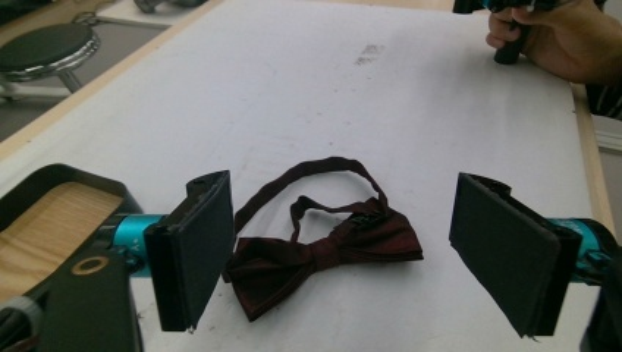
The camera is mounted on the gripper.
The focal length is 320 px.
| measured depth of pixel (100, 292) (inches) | 2.1 |
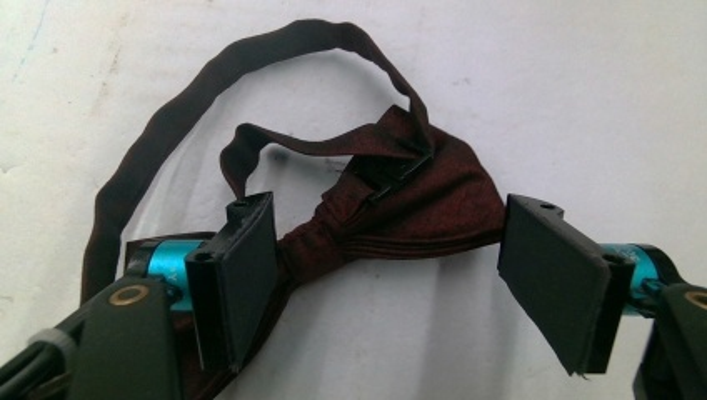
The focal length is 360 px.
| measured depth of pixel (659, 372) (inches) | 2.5 |
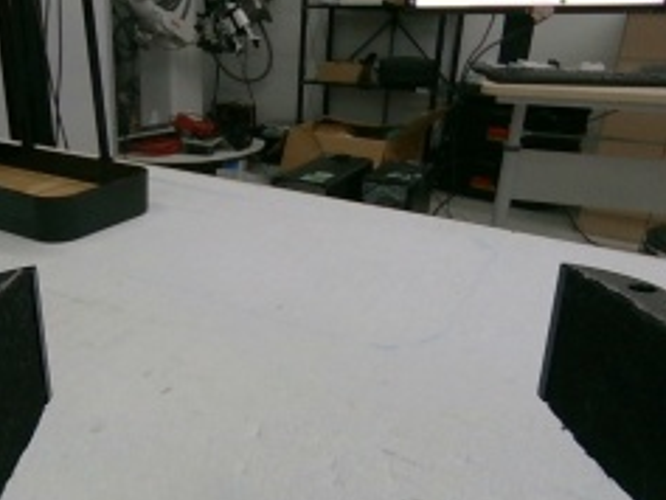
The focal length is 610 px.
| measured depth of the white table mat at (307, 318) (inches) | 11.5 |
